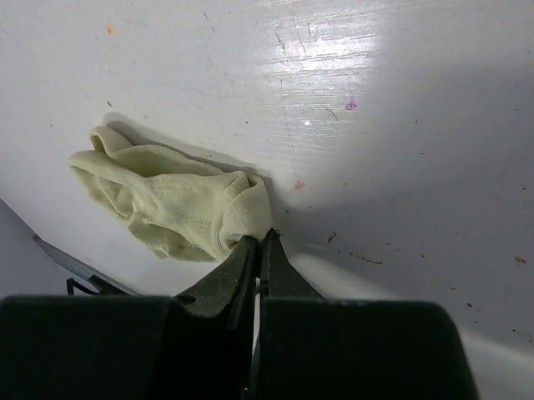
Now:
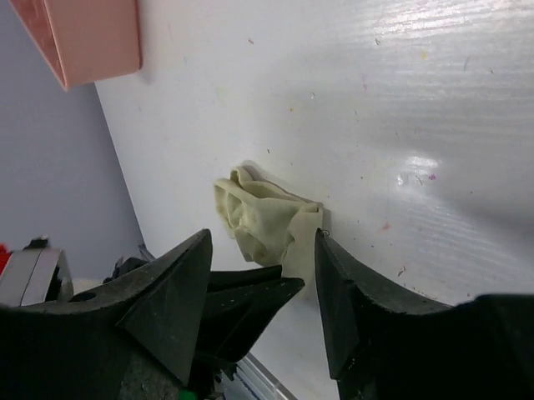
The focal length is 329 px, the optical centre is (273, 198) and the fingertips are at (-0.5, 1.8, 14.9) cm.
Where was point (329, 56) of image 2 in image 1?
out of view
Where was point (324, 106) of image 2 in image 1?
[153, 13]
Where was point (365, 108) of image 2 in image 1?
[214, 5]
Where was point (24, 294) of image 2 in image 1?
out of view
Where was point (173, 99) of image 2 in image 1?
out of view
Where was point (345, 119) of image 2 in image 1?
[193, 31]
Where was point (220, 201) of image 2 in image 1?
[92, 184]
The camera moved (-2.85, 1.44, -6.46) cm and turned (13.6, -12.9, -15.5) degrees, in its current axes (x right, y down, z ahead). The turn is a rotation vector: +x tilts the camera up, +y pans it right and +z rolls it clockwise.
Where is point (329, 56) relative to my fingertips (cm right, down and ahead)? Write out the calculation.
Match in image 1: out of view, so can't triangulate
Depth ~ 17.3 cm
Right of the camera = (x - centre x) * depth / focal length = (329 - 273) * 17.3 / 329 = 2.9 cm
Down from the camera = (y - centre y) * depth / focal length = (56 - 198) * 17.3 / 329 = -7.5 cm
From the fingertips = (right, down, depth) - fingertips = (2.9, -7.5, 17.3) - (-0.5, 1.8, 14.9) = (3.4, -9.3, 2.4) cm
Is that point where the fingertips would close? no
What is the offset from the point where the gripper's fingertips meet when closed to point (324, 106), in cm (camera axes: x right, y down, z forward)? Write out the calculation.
Match in image 1: (153, 13)
Lens distortion: small
Corrected for the turn = (153, 13) rotated by (-13.6, 12.9, 15.5) degrees = (275, 97)
Shift in x = 275 - 324 = -49 px
Pixels from centre = 275 - 273 = 2 px
Depth = (focal length * move right - pixels from centre * move ahead) / shift = (329 * (-2.85) - 2 * (-6.46)) / (-49) = (-937.65 - (-12.92)) / (-49) = -924.73 / (-49) = 18.9 cm
Right of the camera = (x - centre x) * depth / focal length = (324 - 273) * 18.9 / 329 = 2.9 cm
Down from the camera = (y - centre y) * depth / focal length = (106 - 198) * 18.9 / 329 = -5.3 cm
From the fingertips = (right, down, depth) - fingertips = (2.9, -5.3, 18.9) - (-0.5, 1.8, 14.9) = (3.4, -7.1, 4.0) cm
Is that point where the fingertips would close? no
